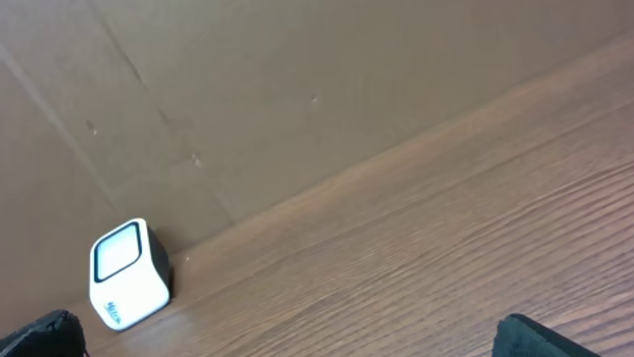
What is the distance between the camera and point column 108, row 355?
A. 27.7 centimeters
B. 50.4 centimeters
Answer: B
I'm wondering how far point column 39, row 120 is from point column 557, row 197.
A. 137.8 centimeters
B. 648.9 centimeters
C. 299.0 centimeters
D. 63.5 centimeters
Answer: D
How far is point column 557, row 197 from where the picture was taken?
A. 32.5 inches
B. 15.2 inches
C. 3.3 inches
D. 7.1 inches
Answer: B
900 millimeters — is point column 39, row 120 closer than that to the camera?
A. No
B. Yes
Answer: B
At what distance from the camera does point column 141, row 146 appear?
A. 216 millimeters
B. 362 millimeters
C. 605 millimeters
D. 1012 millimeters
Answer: C
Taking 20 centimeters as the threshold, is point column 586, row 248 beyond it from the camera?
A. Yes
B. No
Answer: A
